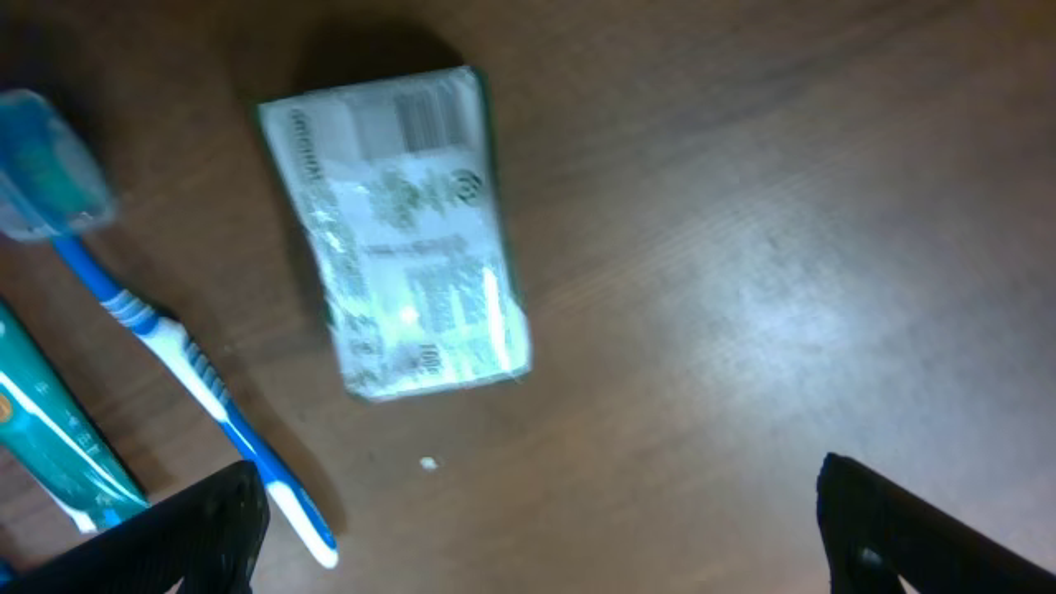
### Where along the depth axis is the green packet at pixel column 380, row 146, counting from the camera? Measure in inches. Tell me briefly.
Roughly 5.1 inches from the viewpoint.

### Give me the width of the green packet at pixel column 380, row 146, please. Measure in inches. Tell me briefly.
Something like 2.0 inches.

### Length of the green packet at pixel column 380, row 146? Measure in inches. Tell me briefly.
around 3.3 inches

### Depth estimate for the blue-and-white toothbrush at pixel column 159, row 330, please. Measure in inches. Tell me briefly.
That's 6.5 inches.

